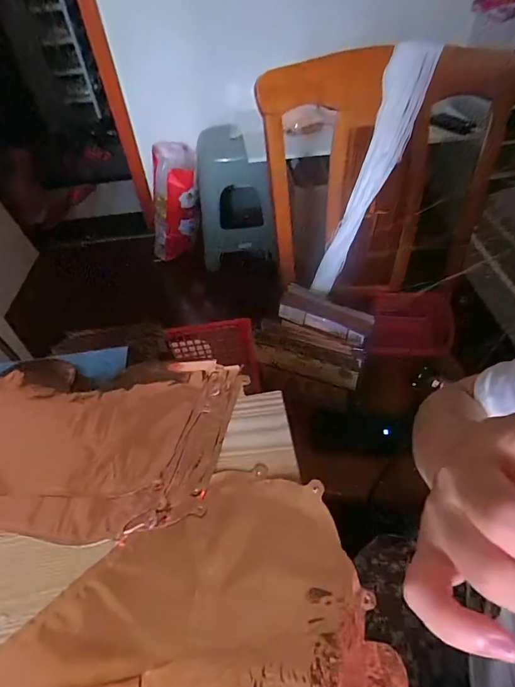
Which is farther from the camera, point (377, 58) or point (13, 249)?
point (13, 249)

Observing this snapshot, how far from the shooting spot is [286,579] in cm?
33.8

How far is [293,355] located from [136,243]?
1.45 meters

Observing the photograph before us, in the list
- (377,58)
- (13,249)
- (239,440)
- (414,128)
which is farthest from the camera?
(13,249)

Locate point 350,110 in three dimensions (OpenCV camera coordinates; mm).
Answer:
(182, -457, 787)

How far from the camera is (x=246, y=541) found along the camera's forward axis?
35.9cm

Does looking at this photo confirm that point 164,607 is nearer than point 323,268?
Yes

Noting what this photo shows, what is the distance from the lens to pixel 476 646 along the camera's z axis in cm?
13.3

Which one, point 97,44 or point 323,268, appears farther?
point 97,44

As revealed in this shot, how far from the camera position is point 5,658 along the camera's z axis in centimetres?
31.4

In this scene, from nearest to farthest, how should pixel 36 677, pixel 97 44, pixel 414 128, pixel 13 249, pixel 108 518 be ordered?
1. pixel 36 677
2. pixel 108 518
3. pixel 414 128
4. pixel 97 44
5. pixel 13 249

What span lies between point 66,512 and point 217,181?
1.55 meters

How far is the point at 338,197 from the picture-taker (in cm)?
103.2

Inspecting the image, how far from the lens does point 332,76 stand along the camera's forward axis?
0.71 meters

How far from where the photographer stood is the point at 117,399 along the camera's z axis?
47.1 cm

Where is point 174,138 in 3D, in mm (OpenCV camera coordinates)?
(-378, -934, 1831)

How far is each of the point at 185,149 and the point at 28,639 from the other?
6.523ft

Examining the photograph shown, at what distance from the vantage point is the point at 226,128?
5.785 ft

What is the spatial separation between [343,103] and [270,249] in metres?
1.20

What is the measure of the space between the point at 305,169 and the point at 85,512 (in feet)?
5.21

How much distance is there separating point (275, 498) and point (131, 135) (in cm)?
179.1

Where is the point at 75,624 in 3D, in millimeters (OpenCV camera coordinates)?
(-147, 227, 323)

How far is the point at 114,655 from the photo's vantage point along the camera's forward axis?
0.31 metres
